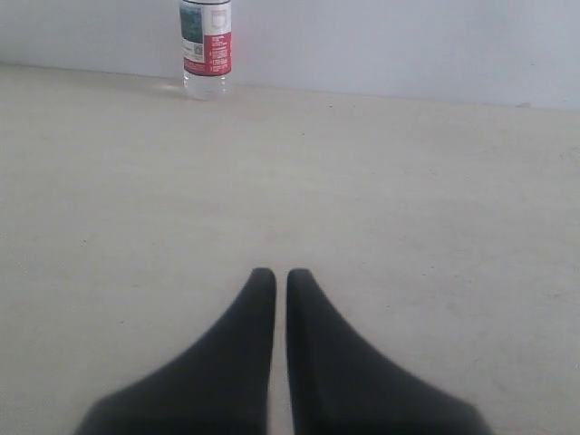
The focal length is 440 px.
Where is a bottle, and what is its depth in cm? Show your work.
Location: (206, 18)
Opposite edges: (183, 49), (230, 49)
Apparent size = 230 - 183 = 47 px
True size: about 6.1 cm
Distance from the camera = focal length * true size / apparent size = 440 * 6.1 / 47 = 57.1 cm
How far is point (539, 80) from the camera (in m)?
0.665
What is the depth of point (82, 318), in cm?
31.4
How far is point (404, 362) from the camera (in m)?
0.305
